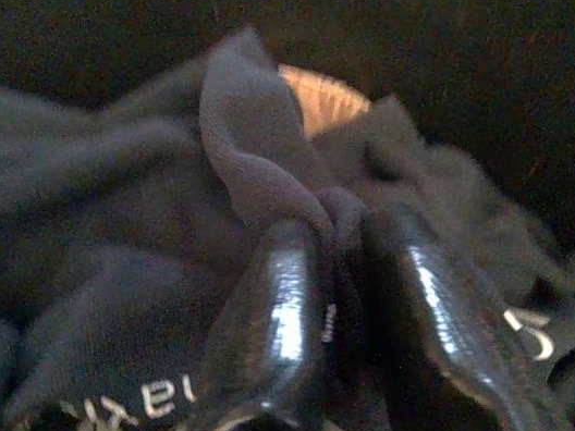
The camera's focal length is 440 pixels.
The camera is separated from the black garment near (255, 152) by 11.5 centimetres.
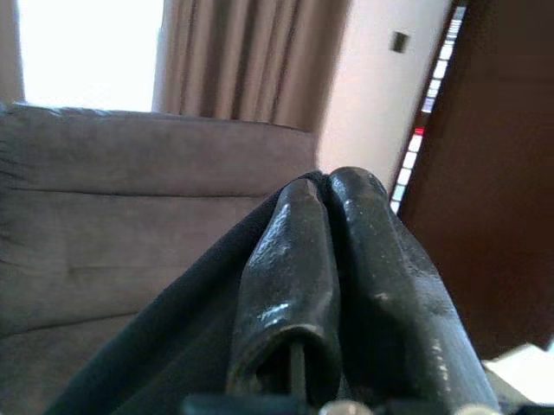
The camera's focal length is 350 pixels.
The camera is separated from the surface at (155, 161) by 88.2 centimetres.
